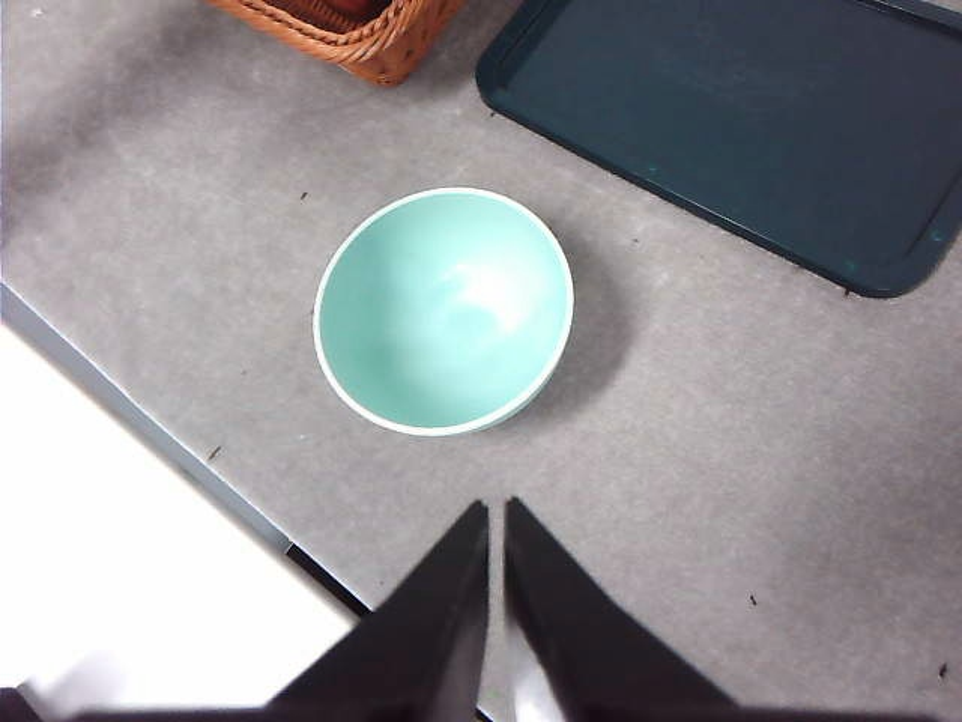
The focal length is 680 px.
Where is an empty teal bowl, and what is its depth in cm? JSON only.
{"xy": [444, 309], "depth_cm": 36.1}
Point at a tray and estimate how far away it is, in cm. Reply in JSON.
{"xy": [738, 121], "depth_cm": 36.3}
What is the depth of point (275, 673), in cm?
32.2
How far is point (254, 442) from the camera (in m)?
0.363
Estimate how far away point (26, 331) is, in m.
0.419
